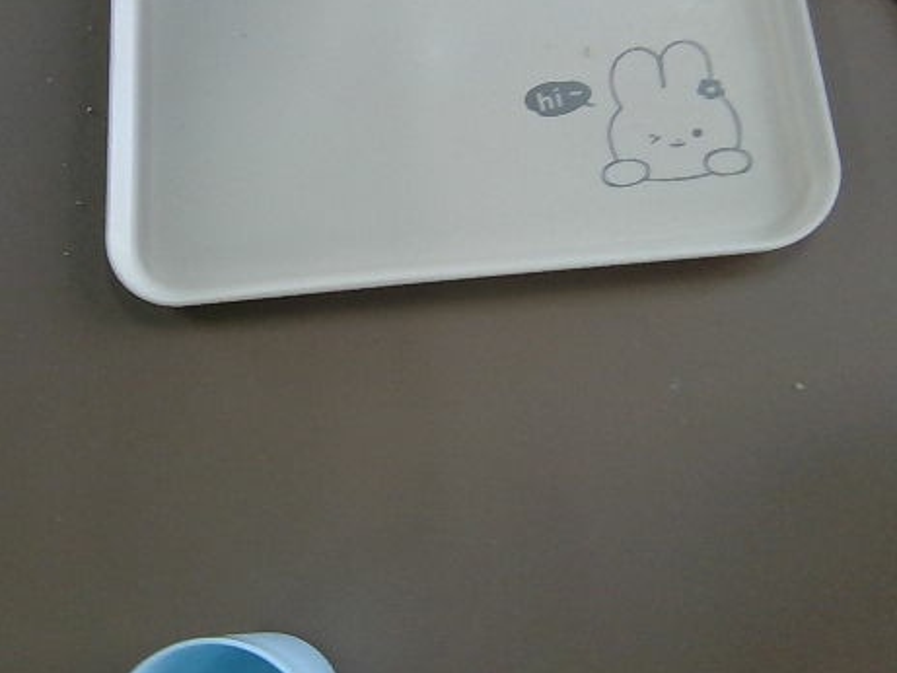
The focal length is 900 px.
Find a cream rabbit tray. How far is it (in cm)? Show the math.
Position in the image: (493, 45)
Endpoints: (111, 74), (807, 11)
Size in pixels = sqrt((807 - 111)^2 + (74 - 11)^2) = 699 px
Actual size ≈ 31.0 cm
Depth = focal length * actual size / size in pixels = 900 * 31.0 / 699 = 39.9 cm
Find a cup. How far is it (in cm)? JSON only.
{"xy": [244, 670], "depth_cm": 34.5}
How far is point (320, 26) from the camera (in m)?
0.424
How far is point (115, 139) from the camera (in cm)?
41.7
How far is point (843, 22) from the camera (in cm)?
38.4
